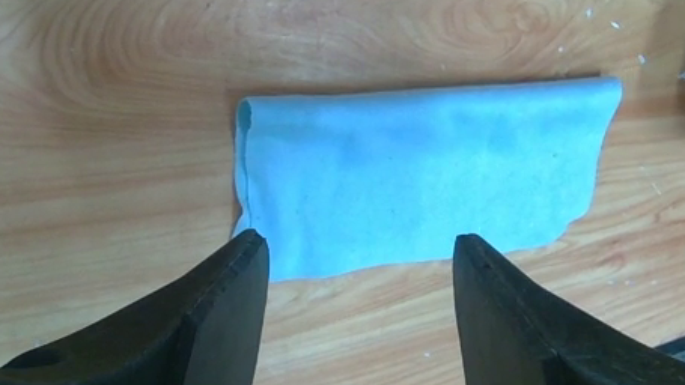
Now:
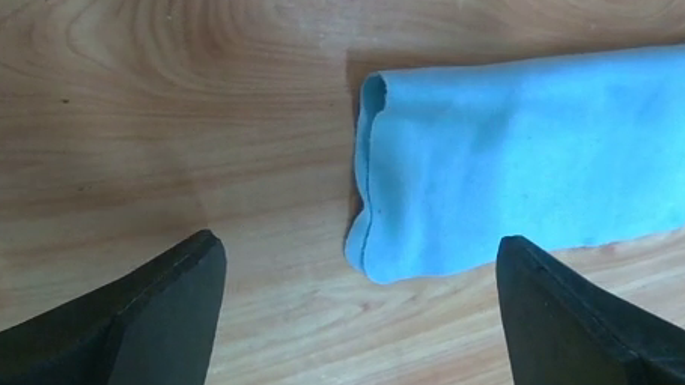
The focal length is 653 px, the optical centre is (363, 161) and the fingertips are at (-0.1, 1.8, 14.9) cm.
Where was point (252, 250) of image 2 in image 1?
[147, 247]
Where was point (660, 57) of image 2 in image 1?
[504, 94]
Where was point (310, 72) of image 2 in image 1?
[193, 97]
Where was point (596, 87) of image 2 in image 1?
[449, 117]
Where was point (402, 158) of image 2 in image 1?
[275, 172]
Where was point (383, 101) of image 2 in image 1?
[249, 122]
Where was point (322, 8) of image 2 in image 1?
[202, 45]
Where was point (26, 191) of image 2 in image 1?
out of view
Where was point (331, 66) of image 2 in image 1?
[211, 93]
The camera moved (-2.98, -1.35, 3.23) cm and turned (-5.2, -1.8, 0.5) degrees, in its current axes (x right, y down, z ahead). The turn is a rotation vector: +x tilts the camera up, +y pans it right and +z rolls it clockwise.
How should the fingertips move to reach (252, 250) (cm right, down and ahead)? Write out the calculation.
Match in image 1: (147, 247)
Lens distortion: small
Without the rotation = (147, 247) rotated by (5.2, 1.8, -0.5) degrees = (172, 188)
Disparity in x = 172 - 252 = -80 px
Pixels from centre = 172 - 363 = -191 px
Depth = (focal length * move right - pixels from centre * move ahead) / disparity = (653 * (-2.98) - (-191) * 3.23) / (-80) = (-1945.94 - (-616.93)) / (-80) = -1329.01 / (-80) = 16.6 cm
Right of the camera = (x - centre x) * depth / focal length = (252 - 363) * 16.6 / 653 = -2.8 cm
Down from the camera = (y - centre y) * depth / focal length = (250 - 161) * 16.6 / 653 = 2.3 cm
From the fingertips = (right, down, depth) - fingertips = (-2.8, 2.3, 16.6) - (-0.1, 1.8, 14.9) = (-2.7, 0.5, 1.7) cm
If I closed now, would that point be between the fingertips? maybe
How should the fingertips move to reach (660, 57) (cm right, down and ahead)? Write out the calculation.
Match in image 1: (504, 94)
Lens distortion: small
Without the rotation = (504, 94) rotated by (5.2, 1.8, -0.5) degrees = (527, 31)
Disparity in x = 527 - 660 = -133 px
Pixels from centre = 527 - 363 = 164 px
Depth = (focal length * move right - pixels from centre * move ahead) / disparity = (653 * (-2.98) - 164 * 3.23) / (-133) = (-1945.94 - 529.72) / (-133) = -2475.66 / (-133) = 18.6 cm
Right of the camera = (x - centre x) * depth / focal length = (660 - 363) * 18.6 / 653 = 8.5 cm
Down from the camera = (y - centre y) * depth / focal length = (57 - 161) * 18.6 / 653 = -3.0 cm
From the fingertips = (right, down, depth) - fingertips = (8.5, -3.0, 18.6) - (-0.1, 1.8, 14.9) = (8.6, -4.8, 3.7) cm
If I closed now, would that point be between the fingertips? no
